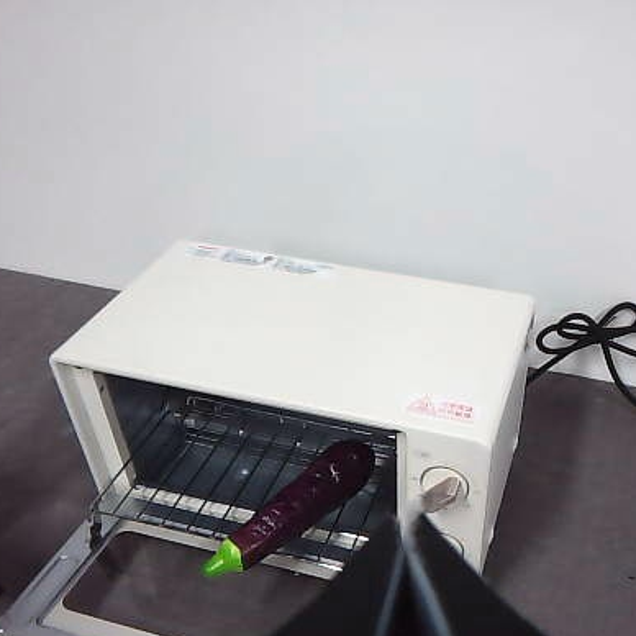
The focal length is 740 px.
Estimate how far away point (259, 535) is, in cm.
56.8
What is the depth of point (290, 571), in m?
0.675
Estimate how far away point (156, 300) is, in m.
0.654
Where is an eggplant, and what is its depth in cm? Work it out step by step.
Position in the image: (341, 467)
Edge pixels: (225, 572), (369, 446)
Size in the image = √((369 - 225)² + (572 - 446)²) = 191 px
True size ≈ 15.4 cm
Depth = focal length × true size / size in the image = 740 × 15.4 / 191 = 59.7 cm
